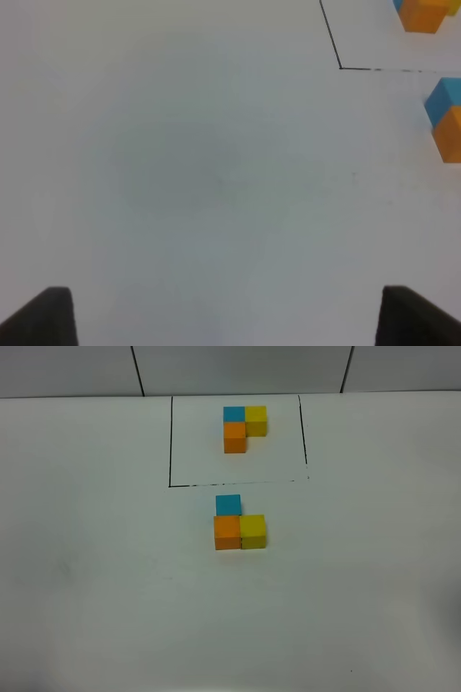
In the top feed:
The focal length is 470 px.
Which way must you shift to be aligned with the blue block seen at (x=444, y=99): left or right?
It's right for the blue block seen at (x=444, y=99).
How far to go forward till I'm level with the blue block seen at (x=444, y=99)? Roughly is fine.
Roughly 15 in ahead of the tips.
